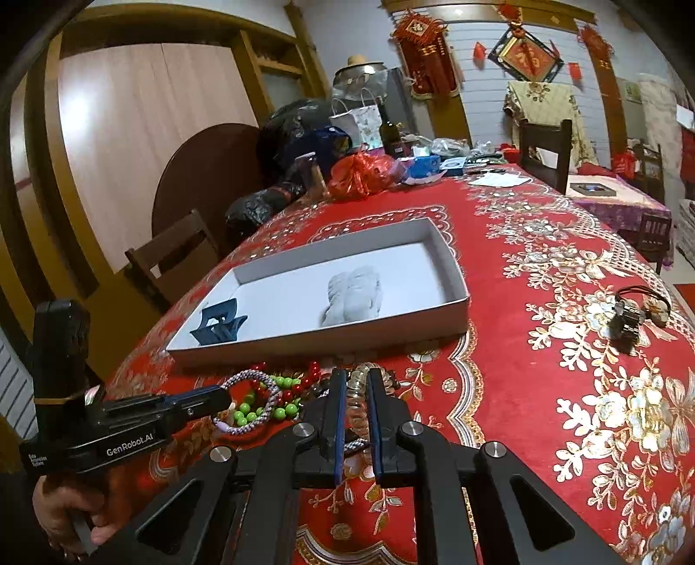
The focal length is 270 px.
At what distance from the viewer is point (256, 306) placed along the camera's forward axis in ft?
1.178

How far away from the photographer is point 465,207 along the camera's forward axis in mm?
447

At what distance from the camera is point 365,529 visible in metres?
0.110

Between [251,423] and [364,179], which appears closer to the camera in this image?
[251,423]

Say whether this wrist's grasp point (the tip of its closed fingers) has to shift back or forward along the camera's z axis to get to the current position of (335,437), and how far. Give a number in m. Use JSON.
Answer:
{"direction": "back", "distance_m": 0.053}

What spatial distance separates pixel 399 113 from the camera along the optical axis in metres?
1.547

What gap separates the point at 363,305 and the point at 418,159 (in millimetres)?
620

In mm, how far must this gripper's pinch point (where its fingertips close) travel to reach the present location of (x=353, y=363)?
92

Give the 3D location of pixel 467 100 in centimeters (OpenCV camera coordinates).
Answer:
(115.3, -204.2, 184.0)

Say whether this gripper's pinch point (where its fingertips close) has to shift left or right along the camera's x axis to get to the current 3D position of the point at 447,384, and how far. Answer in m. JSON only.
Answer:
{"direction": "right", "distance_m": 0.068}

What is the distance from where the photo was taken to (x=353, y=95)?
150.7cm

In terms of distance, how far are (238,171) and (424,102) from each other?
6.553ft

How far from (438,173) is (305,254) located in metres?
0.524

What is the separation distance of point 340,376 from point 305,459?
1.84 inches

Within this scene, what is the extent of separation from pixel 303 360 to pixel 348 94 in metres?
2.068

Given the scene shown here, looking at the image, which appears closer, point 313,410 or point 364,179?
point 313,410

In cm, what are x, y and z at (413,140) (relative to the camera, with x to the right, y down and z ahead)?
(26.0, -68.2, 90.7)

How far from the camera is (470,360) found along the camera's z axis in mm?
185

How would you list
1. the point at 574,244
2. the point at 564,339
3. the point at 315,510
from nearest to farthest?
the point at 315,510, the point at 564,339, the point at 574,244

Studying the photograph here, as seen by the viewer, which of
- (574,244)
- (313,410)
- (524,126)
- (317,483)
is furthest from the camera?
(524,126)

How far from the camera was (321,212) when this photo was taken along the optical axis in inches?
28.63

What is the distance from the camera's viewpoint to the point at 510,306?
0.215 meters

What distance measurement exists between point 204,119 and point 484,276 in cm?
164.0

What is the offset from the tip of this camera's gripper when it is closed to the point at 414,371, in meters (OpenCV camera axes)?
(0.048, 0.010, 0.065)

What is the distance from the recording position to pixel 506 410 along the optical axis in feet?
0.464

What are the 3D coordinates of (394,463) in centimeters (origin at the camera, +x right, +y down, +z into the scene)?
(1.3, 4.4, 6.7)

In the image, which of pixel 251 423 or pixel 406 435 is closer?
pixel 406 435
